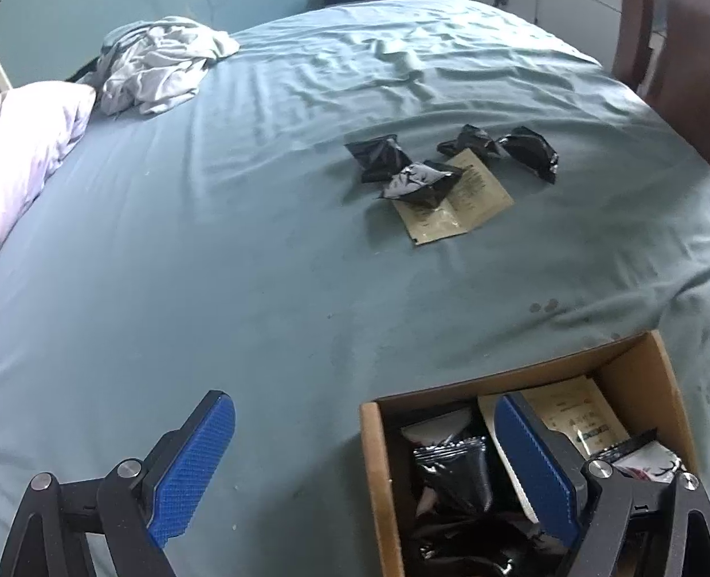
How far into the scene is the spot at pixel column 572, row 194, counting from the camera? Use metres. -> 0.290 metres.
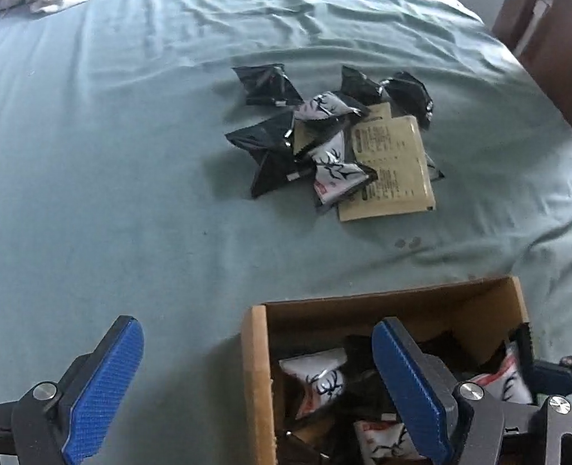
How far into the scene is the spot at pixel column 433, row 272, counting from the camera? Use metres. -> 0.260 metres.
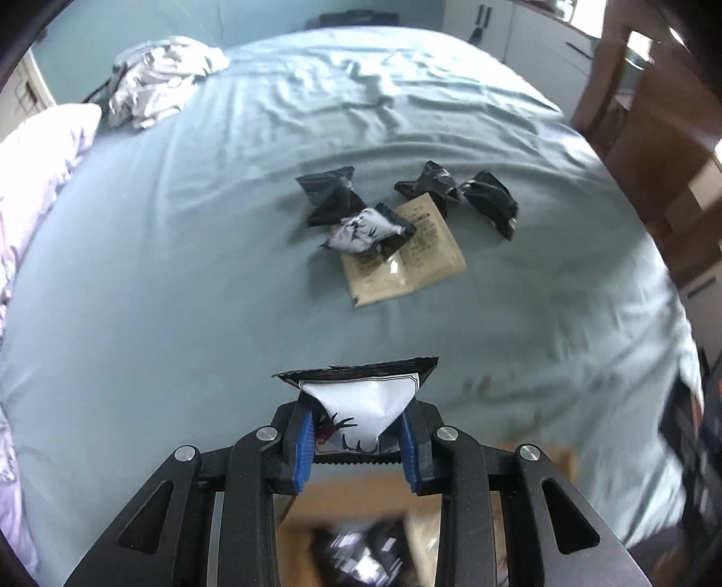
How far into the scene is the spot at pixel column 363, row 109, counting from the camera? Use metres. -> 0.303 metres.
